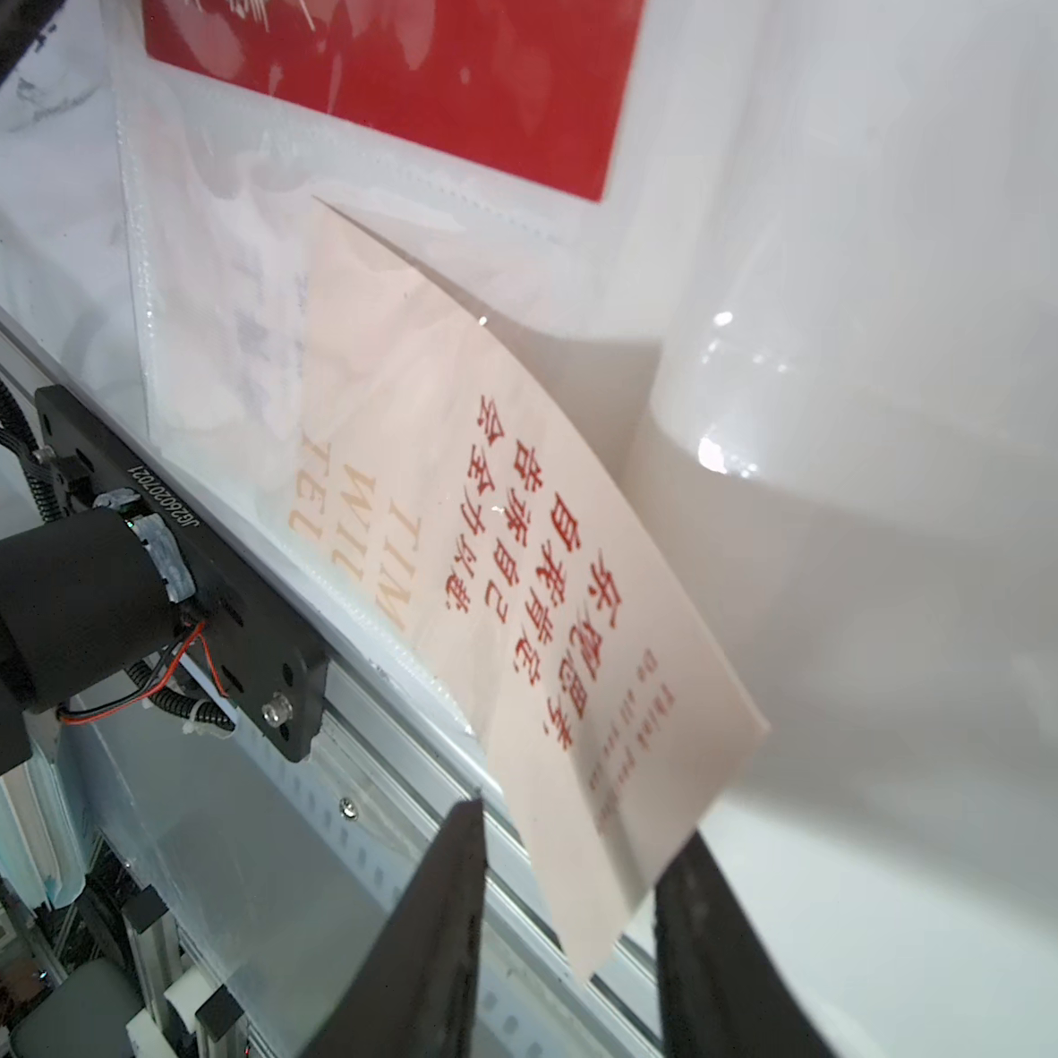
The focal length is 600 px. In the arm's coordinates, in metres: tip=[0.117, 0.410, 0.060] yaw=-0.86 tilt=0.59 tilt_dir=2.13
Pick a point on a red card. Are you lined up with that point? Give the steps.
Red card: pixel (488, 71)
Going straight down, the gripper lands at: (673, 690)
Gap right in the image ≈ -0.038 m
Gap up in the image ≈ 0.108 m
Image right, in the arm's axes = (cos(yaw), sin(yaw)) = (cos(-0.86), sin(-0.86)) = (0.652, -0.758)
Image up, in the arm's axes = (-sin(yaw), cos(yaw)) = (0.758, 0.652)
Move = gap right × image right + gap up × image up = -0.038 × (0.652, -0.758) + 0.108 × (0.758, 0.652) = (0.057, 0.099) m
Target = tip + move = (0.117, 0.410) + (0.057, 0.099) = (0.174, 0.509) m
Distance to move = √(0.057² + 0.099²) = 0.114 m
Lined up (within 0.02 m)? 0.114 ≥ 0.02, so no
